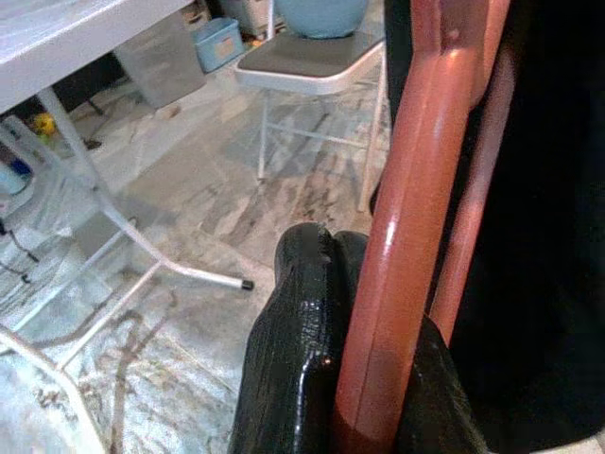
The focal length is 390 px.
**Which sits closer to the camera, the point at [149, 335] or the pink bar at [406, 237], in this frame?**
the pink bar at [406, 237]

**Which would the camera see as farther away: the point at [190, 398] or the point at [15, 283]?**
the point at [15, 283]

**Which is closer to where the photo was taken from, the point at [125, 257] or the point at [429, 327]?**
the point at [429, 327]

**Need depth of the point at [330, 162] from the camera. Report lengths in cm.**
125.5cm

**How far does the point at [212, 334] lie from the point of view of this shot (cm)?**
94.0cm

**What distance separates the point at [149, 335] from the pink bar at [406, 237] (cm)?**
105.0cm

